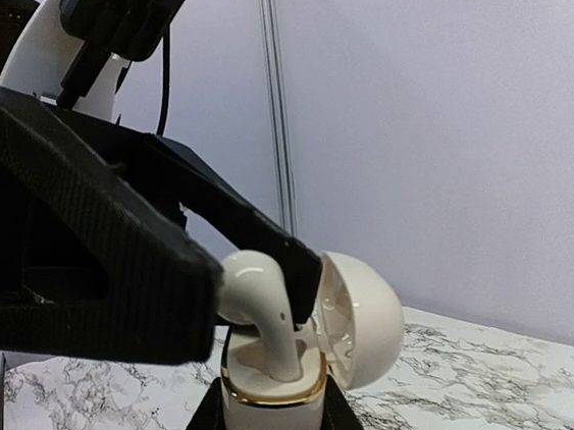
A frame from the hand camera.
I want to know how far the cream charging case at (270, 420) is from the point at (564, 145). (in centimeters) about 55.1 cm
What is the depth value of the point at (564, 145) (centimeters)? about 39.8 cm
Tell me how far into the scene the cream charging case at (270, 420) sits, measured from the camera. (in centimeters) about 5.9 cm
camera to the point at (201, 197) distance pls
(in centimeters) about 9.8 cm
distance from camera to the point at (513, 22) (centimeters)? about 41.2 cm
